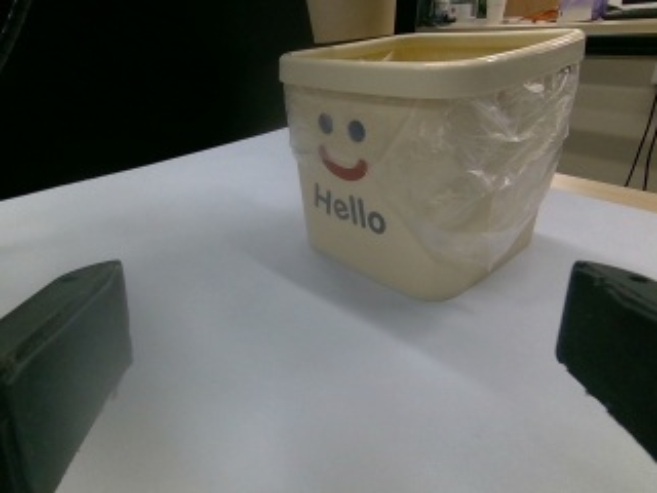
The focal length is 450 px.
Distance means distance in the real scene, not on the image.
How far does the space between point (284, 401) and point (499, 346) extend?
0.402 ft

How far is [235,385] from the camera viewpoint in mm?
234

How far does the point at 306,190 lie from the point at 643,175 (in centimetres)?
136.2

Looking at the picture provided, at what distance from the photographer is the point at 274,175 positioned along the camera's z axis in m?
0.523

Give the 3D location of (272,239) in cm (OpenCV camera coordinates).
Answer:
(-4.9, -0.6, 38.2)

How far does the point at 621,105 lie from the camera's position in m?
1.301

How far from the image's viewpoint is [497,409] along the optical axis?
214 mm

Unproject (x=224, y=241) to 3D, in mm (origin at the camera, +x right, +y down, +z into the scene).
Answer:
(-90, -4, 381)

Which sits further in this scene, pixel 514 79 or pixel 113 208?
pixel 113 208

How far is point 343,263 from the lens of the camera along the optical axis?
0.335 metres

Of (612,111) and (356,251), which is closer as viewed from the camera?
(356,251)

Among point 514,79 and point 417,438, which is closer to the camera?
point 417,438

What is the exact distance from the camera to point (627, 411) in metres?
0.070

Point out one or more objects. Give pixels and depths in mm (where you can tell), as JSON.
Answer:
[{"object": "clear plastic liner", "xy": [493, 163]}, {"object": "bin", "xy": [426, 155], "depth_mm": 242}]

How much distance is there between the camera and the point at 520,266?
1.066 ft

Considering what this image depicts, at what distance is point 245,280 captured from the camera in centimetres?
32.4

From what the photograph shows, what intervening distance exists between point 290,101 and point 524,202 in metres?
0.171

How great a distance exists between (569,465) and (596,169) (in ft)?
4.754
